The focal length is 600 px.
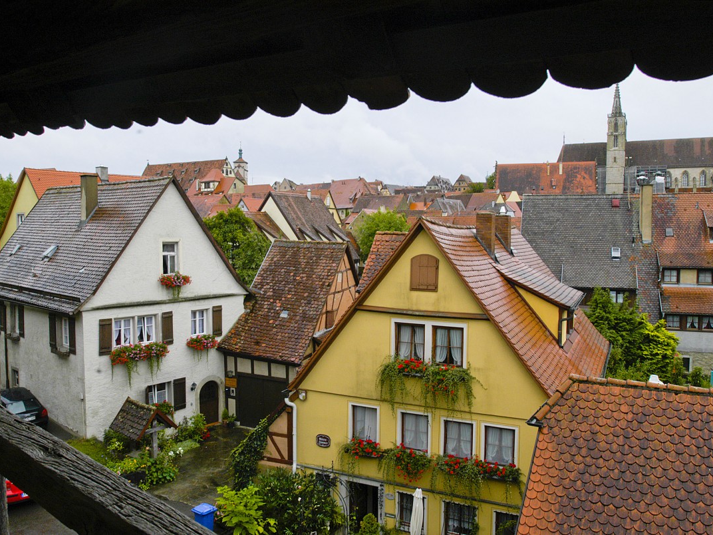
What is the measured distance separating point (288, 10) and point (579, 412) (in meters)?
8.30

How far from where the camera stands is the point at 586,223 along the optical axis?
30028 mm

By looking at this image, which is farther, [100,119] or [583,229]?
[583,229]

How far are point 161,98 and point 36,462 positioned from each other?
128 cm

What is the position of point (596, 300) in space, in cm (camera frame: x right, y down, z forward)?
(913, 125, 2306)

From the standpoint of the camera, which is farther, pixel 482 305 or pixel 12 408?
pixel 12 408

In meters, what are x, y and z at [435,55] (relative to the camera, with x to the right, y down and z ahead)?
(0.20, -0.54, 1.55)

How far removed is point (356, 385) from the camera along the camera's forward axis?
1299cm

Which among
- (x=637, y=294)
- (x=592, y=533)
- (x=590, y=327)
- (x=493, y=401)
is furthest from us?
(x=637, y=294)

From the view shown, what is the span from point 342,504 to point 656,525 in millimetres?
7547

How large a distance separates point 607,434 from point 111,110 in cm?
781

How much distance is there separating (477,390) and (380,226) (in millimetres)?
32516

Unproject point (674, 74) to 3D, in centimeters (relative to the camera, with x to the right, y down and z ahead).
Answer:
(71, -43, 135)

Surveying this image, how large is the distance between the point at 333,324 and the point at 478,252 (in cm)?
705

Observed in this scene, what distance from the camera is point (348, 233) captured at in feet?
171

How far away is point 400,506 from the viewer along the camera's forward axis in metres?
12.8

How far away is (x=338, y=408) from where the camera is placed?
1322 cm

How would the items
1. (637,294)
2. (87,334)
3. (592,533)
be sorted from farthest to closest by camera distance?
1. (637,294)
2. (87,334)
3. (592,533)

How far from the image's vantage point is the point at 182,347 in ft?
60.1

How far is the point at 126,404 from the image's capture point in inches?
646

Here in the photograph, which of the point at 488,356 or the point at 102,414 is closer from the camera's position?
the point at 488,356

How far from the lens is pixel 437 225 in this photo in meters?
13.1

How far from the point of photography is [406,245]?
41.0 ft
